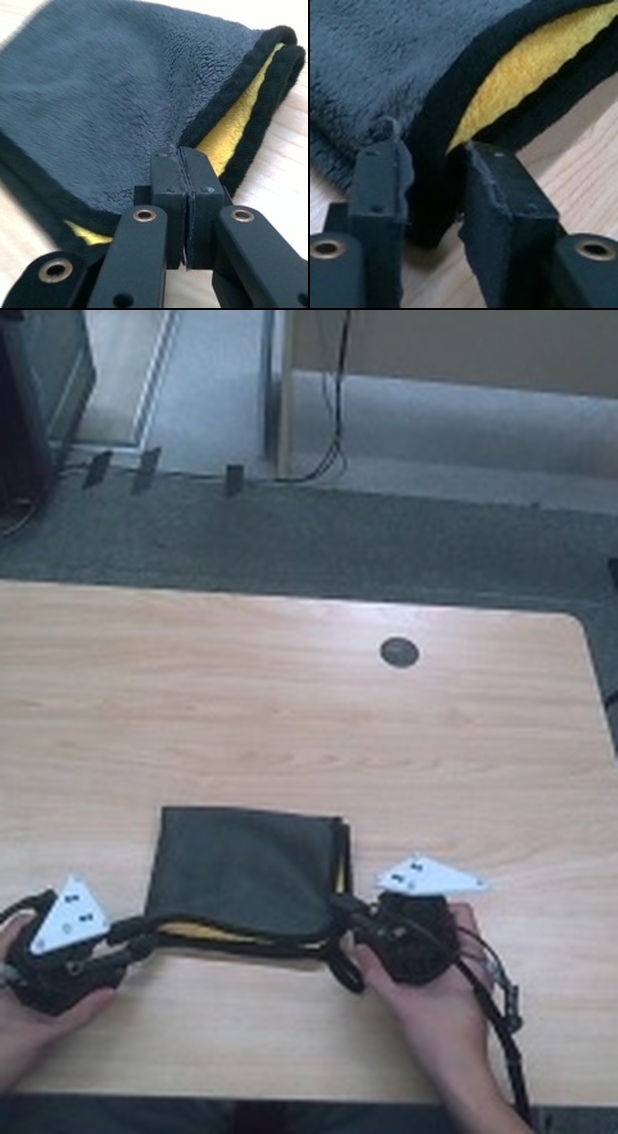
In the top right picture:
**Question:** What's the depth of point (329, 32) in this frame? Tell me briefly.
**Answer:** The photo places point (329, 32) at a depth of 0.133 metres.

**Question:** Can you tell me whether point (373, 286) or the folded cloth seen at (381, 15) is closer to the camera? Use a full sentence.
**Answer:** Of point (373, 286) and the folded cloth seen at (381, 15), the lower depth value goes to point (373, 286).

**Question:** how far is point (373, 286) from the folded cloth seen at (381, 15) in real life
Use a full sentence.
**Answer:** From the folded cloth seen at (381, 15) to point (373, 286) it is 0.088 metres.

